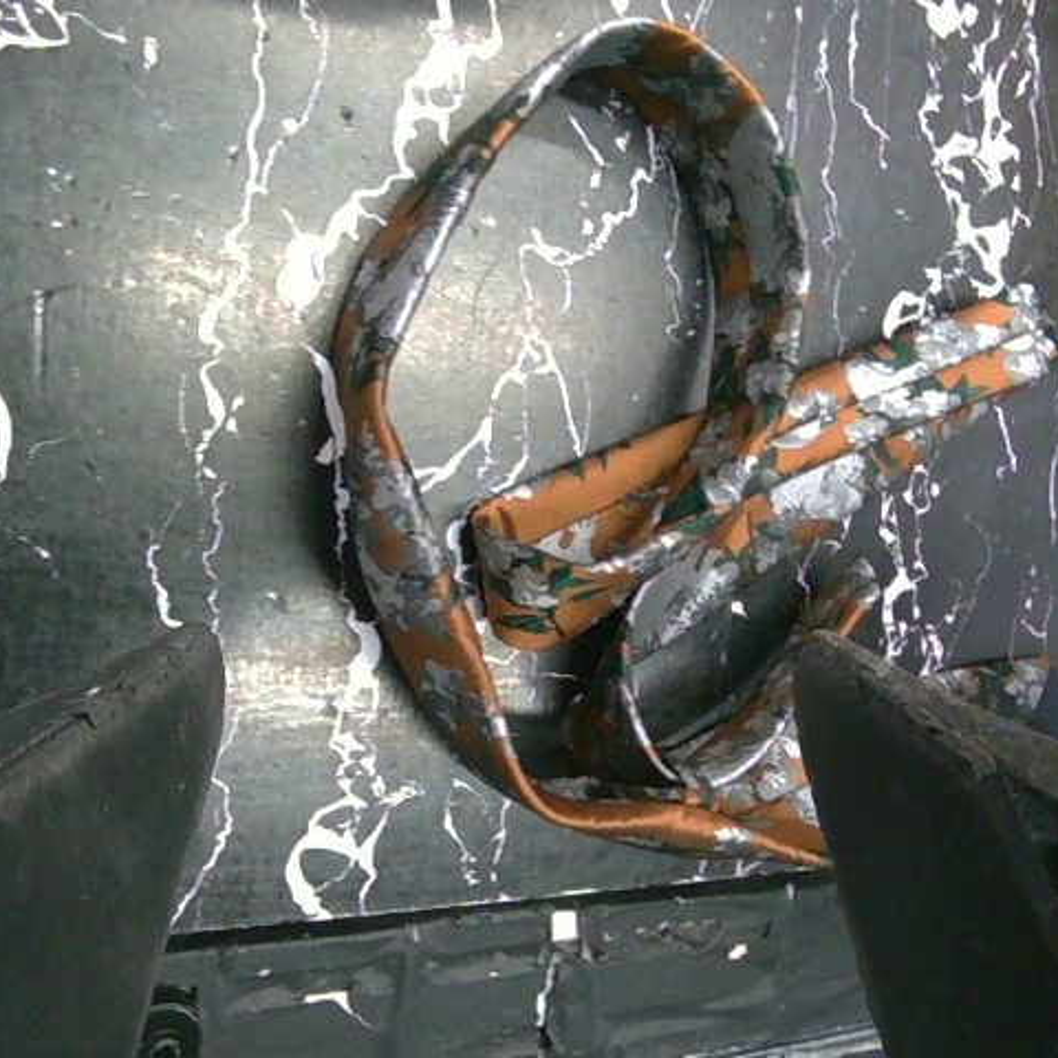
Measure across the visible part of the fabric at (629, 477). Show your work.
Actual span: about 19.4 cm
Endpoints: (490, 778), (783, 147)
Span in the image = sqrt((783 - 490)^2 + (778 - 147)^2) = 696 px
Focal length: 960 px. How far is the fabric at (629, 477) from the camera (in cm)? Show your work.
Distance from the camera = focal length * actual span / span in the image = 960 * 19.4 / 696 = 26.8 cm
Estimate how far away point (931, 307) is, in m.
0.35
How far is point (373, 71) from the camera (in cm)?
26.1
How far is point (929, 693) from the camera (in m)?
0.11
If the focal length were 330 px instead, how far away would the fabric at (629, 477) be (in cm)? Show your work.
Distance from the camera = focal length * actual span / span in the image = 330 * 19.4 / 696 = 9.2 cm
